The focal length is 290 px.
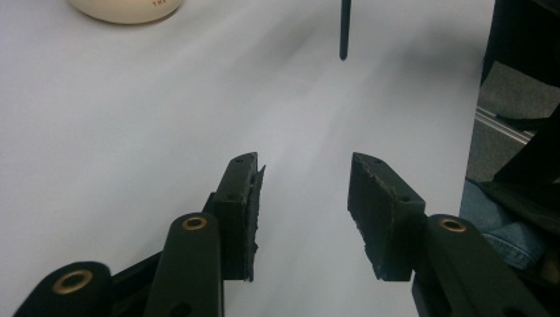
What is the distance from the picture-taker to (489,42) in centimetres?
34.3

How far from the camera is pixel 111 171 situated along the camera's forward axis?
177 mm

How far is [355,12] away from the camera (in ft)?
1.05

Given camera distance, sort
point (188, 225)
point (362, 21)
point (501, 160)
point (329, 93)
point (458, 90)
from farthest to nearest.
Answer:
point (501, 160), point (362, 21), point (458, 90), point (329, 93), point (188, 225)

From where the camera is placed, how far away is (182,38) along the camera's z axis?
249mm

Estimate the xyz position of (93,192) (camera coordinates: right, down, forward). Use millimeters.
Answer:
(-110, 20, 168)

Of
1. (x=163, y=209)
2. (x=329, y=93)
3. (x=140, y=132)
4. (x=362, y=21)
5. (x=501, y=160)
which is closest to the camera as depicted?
(x=163, y=209)

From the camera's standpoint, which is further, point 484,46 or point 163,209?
point 484,46

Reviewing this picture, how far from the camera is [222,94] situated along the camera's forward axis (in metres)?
0.22

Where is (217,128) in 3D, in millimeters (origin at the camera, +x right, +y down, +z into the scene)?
(-44, -21, 206)

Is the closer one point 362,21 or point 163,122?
point 163,122

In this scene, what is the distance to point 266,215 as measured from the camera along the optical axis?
179 mm

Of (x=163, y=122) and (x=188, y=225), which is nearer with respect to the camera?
(x=188, y=225)

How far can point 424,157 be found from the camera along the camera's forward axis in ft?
0.74

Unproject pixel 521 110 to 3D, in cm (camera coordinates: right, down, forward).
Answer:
(114.4, -22.5, 133.8)

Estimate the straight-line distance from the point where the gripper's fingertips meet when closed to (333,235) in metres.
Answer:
0.08

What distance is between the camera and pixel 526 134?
1251 millimetres

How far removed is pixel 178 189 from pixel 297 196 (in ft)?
0.25

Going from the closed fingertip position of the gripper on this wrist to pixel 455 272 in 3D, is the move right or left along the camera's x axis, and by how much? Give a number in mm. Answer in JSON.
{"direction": "right", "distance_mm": 24}

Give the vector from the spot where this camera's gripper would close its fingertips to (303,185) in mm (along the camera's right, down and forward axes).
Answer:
(6, 12, 82)

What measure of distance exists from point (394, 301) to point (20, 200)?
8.69 inches

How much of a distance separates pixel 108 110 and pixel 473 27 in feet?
1.34

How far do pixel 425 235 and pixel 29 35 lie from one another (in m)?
0.30

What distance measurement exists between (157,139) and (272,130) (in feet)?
0.27

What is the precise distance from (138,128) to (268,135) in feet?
0.30

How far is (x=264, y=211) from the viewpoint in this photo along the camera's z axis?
180 mm

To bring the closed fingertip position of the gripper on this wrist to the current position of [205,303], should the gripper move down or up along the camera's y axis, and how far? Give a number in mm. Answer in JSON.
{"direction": "down", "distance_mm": 18}
